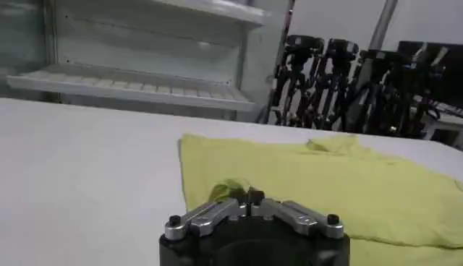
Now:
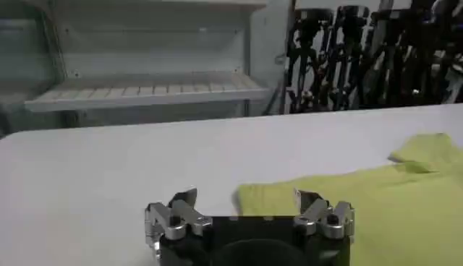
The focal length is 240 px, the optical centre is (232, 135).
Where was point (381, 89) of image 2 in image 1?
[363, 121]
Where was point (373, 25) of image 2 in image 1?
[361, 62]
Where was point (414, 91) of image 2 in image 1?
[391, 128]
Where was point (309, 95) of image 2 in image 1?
[294, 117]
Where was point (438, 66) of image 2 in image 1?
[415, 109]
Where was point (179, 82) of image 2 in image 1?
[169, 84]
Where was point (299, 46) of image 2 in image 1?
[290, 69]
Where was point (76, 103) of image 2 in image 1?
[61, 87]
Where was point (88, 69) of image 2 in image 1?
[81, 58]
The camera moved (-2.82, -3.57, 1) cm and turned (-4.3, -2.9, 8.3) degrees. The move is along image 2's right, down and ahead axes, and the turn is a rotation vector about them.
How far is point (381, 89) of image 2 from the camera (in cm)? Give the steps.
Match in image 1: (363, 121)
Lens distortion: small
Corrected for the turn = (363, 121) rotated by (4.3, 2.9, -8.3) degrees = (376, 82)
Disparity in y = 82 − 89 = -7 px, too small to triangulate
Estimated depth ≈ 131.6 cm
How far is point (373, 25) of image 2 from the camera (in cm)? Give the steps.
Match in image 1: (361, 62)
Lens distortion: small
Corrected for the turn = (361, 62) rotated by (4.3, 2.9, -8.3) degrees = (367, 19)
Disparity in x = 367 − 373 = -6 px, too small to triangulate
Estimated depth ≈ 138.5 cm
